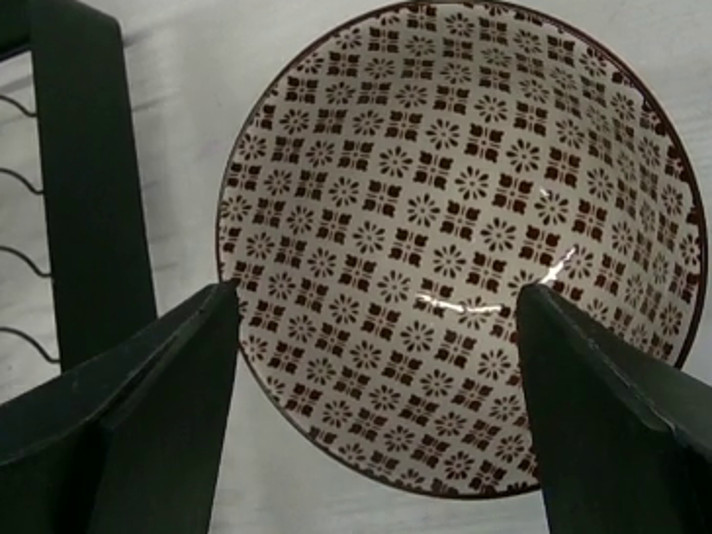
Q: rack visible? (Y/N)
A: Y
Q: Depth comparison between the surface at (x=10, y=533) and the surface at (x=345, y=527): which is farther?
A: the surface at (x=345, y=527)
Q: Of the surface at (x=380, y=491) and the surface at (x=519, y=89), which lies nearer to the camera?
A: the surface at (x=519, y=89)
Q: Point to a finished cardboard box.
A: not in this picture
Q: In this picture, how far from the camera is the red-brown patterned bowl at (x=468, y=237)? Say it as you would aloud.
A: eight inches
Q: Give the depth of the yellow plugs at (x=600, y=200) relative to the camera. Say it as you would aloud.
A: not in view
